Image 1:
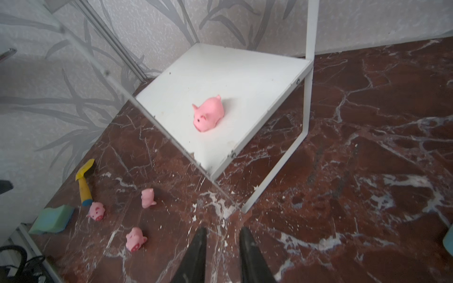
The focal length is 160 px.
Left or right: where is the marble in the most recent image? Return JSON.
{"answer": "right"}
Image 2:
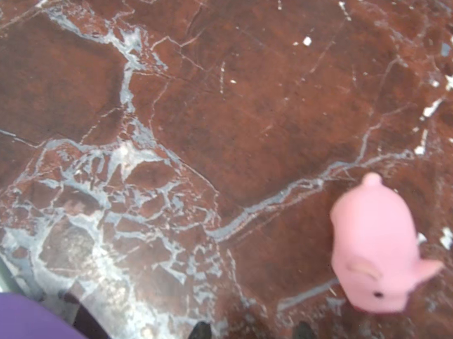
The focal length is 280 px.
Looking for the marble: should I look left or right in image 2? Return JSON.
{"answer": "left"}
